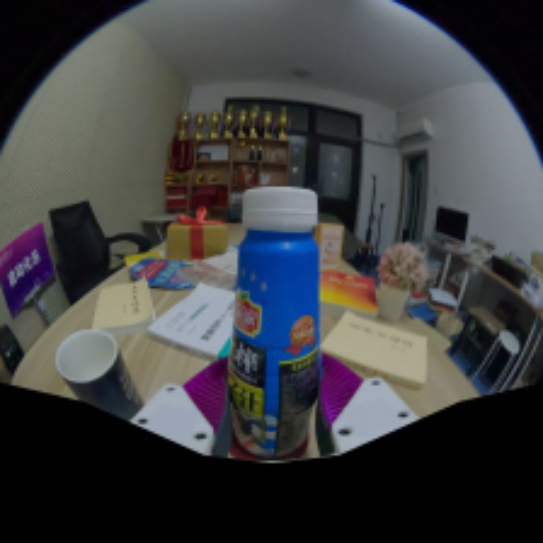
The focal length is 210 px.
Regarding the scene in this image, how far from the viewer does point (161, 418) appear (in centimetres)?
6.3

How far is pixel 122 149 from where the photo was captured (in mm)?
1460

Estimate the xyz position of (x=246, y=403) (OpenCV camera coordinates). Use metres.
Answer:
(-0.014, 0.071, 0.096)

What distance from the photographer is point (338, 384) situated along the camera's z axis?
3.76 inches

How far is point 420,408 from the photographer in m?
0.181

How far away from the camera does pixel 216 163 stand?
2770 mm

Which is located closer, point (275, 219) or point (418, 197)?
point (275, 219)

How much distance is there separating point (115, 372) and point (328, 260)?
66.0 centimetres

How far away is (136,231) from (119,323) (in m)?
2.386

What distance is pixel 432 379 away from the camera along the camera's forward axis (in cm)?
22.9

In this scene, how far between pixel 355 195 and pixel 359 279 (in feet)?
10.414

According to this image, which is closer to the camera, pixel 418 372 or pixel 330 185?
pixel 418 372

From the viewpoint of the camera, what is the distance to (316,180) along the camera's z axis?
314.0 centimetres

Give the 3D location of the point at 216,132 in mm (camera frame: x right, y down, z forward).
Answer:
(-837, -2070, 2596)

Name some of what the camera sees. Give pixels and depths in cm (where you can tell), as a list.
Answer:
- table [345, 379]: 9.8 cm
- blue bottle [275, 316]: 8.8 cm
- grey cup [93, 367]

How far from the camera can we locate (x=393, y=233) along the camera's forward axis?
3.496m

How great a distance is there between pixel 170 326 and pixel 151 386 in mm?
126

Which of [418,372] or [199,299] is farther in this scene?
[199,299]
